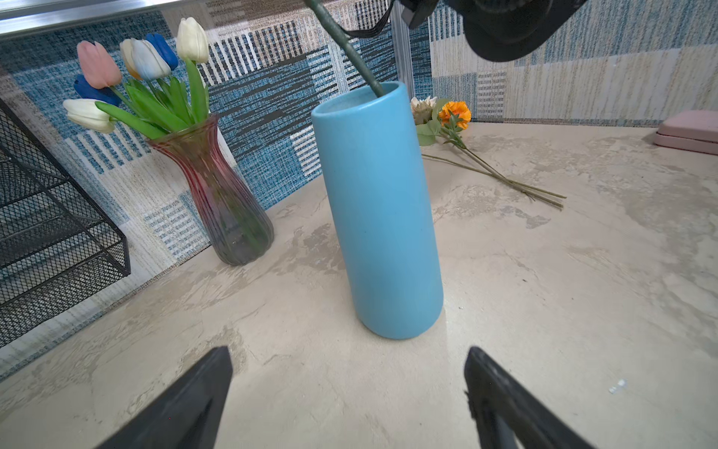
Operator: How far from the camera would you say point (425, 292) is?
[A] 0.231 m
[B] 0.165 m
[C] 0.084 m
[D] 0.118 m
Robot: A
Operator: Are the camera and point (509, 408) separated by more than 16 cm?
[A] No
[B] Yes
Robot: A
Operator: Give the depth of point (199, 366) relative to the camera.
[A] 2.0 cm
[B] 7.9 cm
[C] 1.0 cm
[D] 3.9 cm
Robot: B
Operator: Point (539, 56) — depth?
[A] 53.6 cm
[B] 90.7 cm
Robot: A
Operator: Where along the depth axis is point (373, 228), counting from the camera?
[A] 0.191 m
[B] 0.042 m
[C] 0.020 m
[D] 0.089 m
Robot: A
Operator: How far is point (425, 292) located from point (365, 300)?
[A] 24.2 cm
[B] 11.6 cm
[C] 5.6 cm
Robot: C
